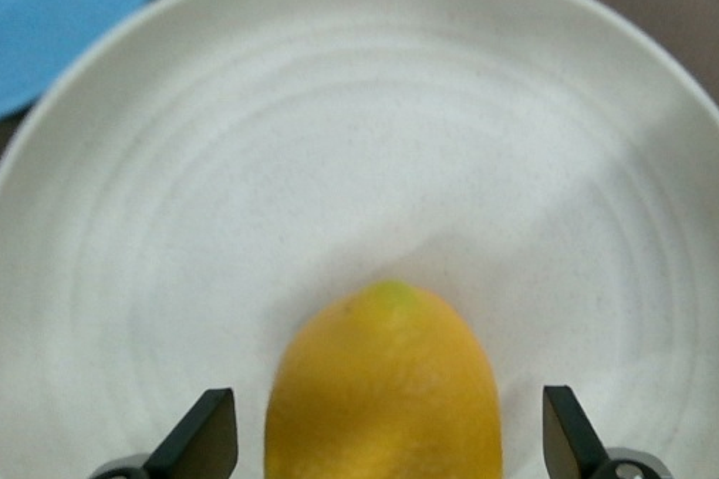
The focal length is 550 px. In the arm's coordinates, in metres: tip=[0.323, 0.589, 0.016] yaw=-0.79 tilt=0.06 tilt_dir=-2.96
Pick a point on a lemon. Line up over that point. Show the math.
Lemon: pixel (381, 415)
Going straight down, the gripper lands at: (389, 398)
Gap right in the picture ≈ 0.002 m
Gap up in the picture ≈ 0.015 m, after correcting for the viewing angle (in raw pixels, the point is below the landing spot)
Picture right, in the arm's axes = (cos(yaw), sin(yaw)) = (cos(-0.79), sin(-0.79)) = (0.704, -0.710)
Picture up, in the arm's axes = (-sin(yaw), cos(yaw)) = (0.710, 0.704)
Move = gap right × picture right + gap up × picture up = 0.002 × (0.704, -0.710) + 0.015 × (0.710, 0.704) = (0.012, 0.009) m
New position = tip + move = (0.323, 0.589) + (0.012, 0.009) = (0.335, 0.598) m
Length of the move = √(0.012² + 0.009²) = 0.015 m
Lined up already (within 0.02 m)? 0.015 < 0.02, so yes
